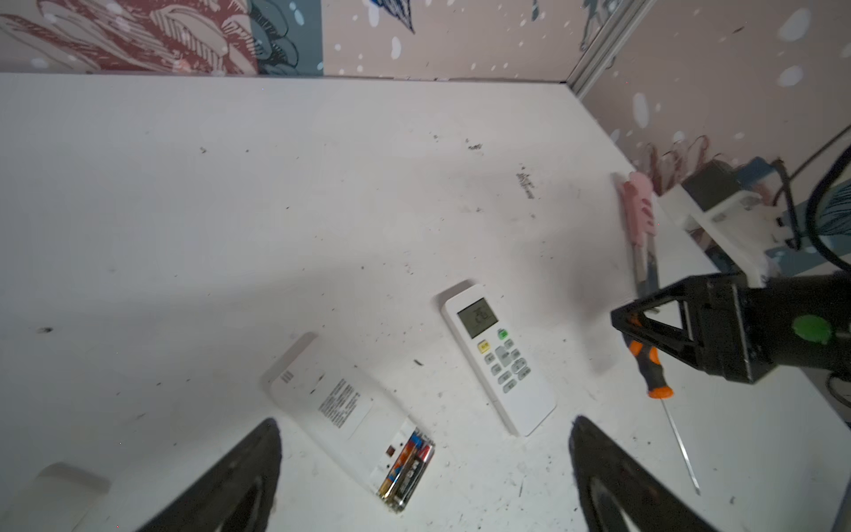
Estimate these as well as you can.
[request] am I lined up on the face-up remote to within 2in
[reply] No.
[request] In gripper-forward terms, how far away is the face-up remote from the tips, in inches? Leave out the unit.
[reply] 6
